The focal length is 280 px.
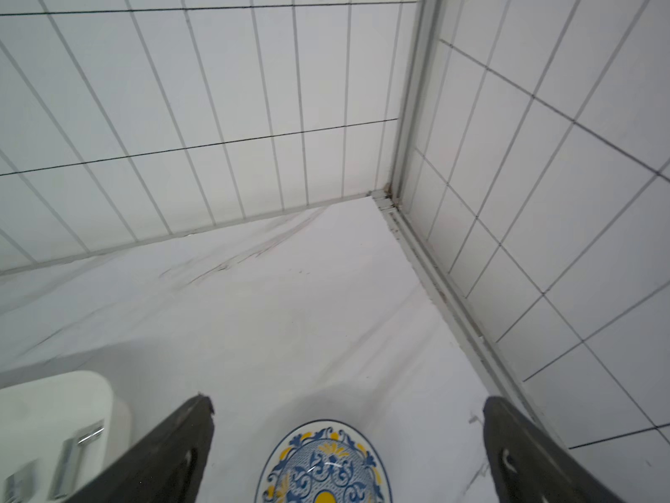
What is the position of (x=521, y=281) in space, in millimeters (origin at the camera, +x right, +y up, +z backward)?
(253, -37, -367)

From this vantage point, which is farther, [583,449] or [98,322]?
[98,322]

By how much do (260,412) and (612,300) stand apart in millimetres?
396

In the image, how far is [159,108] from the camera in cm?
41.6

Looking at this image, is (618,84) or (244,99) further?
(244,99)

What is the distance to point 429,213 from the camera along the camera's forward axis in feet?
1.763

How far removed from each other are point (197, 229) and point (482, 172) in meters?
0.506

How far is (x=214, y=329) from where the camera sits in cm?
40.8

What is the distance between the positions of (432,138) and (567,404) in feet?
1.345

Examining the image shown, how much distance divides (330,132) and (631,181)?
0.409 meters

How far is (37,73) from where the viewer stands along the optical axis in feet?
1.180

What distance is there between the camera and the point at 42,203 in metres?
0.457

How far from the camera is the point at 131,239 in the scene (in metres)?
0.533

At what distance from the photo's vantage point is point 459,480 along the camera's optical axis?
0.966 feet

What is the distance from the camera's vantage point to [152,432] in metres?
0.080

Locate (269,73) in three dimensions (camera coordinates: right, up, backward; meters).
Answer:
(-0.096, 0.247, -0.424)

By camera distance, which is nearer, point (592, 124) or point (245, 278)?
point (592, 124)

